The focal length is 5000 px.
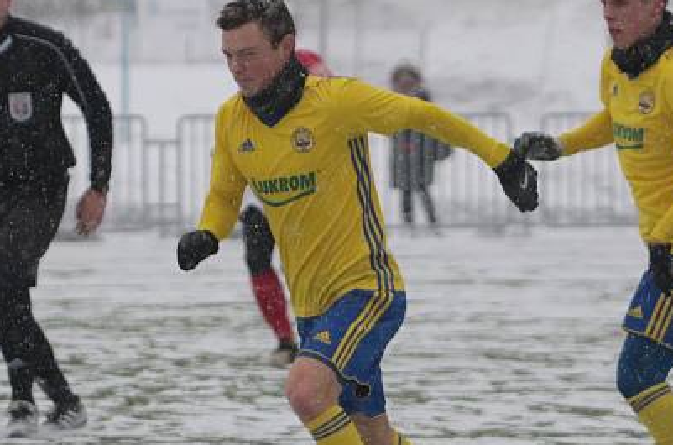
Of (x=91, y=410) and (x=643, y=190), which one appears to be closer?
(x=643, y=190)

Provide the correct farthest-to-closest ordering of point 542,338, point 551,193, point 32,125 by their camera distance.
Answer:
point 551,193 → point 542,338 → point 32,125

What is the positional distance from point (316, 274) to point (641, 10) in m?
1.25

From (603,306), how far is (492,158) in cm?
1887

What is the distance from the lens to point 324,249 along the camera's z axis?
44.3ft

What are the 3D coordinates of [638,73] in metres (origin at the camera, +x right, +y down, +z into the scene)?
(0.85, -0.42, 14.07)

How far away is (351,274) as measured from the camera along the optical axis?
13468mm

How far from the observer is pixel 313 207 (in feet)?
44.3

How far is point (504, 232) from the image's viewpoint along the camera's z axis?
49240mm

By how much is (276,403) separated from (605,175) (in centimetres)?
3959

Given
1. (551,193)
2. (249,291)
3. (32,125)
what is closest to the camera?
(32,125)

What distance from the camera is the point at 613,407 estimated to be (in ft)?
71.2

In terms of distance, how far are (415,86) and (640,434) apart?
30489 millimetres

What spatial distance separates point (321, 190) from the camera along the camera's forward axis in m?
13.5

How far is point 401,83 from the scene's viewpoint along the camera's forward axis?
166 ft

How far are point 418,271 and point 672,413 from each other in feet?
81.3

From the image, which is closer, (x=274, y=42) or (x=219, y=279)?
(x=274, y=42)

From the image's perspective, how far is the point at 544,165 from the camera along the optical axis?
60114mm

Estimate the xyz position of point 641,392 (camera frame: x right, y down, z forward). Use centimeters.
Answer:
(88, 49, 1435)

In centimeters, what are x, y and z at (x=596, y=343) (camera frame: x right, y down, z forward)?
(143, 66, 2744)

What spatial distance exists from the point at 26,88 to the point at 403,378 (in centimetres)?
455

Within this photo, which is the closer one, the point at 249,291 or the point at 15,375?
the point at 15,375

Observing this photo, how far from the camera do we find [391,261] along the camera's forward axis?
44.7 feet
